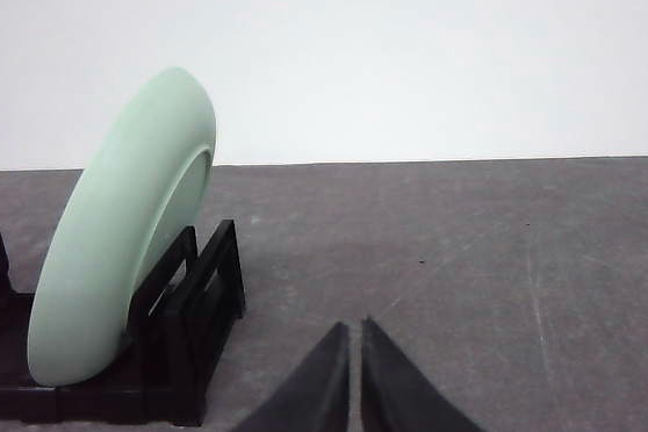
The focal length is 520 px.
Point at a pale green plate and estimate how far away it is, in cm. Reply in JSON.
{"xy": [138, 192], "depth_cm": 24.6}
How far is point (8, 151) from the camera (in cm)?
74.3
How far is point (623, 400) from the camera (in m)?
0.313
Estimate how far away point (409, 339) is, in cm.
36.9
